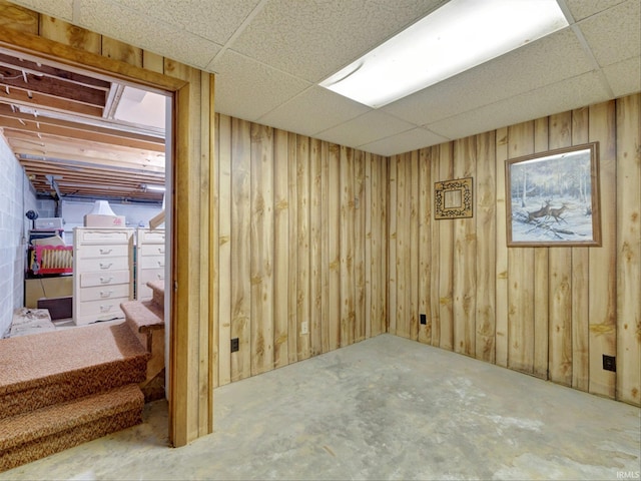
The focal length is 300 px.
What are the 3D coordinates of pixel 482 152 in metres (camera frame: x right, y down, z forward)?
(1.62, -0.88, 3.00)

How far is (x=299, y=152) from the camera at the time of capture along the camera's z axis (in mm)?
3059

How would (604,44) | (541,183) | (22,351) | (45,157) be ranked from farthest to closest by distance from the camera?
(45,157) → (541,183) → (22,351) → (604,44)

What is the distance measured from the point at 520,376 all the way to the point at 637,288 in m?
1.12

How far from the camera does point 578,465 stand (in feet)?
5.22

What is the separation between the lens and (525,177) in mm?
2721

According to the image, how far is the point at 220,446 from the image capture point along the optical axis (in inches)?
68.9

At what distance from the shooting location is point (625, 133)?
87.7 inches

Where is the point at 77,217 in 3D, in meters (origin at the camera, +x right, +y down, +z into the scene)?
(-6.95, -0.65, 8.56)

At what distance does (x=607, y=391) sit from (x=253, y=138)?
11.6 feet

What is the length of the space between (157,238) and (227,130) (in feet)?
10.3

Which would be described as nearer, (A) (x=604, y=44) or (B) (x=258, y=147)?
(A) (x=604, y=44)

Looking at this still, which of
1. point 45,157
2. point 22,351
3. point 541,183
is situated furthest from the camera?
point 45,157

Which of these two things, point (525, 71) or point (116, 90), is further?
point (116, 90)

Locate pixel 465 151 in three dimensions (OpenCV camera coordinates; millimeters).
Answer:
(1515, -928, 3131)

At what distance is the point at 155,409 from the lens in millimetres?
2137

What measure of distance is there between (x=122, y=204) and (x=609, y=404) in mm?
10731

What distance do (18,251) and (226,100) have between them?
4194 millimetres

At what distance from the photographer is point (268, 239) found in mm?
2822

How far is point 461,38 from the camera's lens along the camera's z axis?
5.29ft

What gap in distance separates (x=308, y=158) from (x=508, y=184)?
1948 mm

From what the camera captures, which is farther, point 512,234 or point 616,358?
point 512,234

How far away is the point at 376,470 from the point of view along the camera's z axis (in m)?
1.57
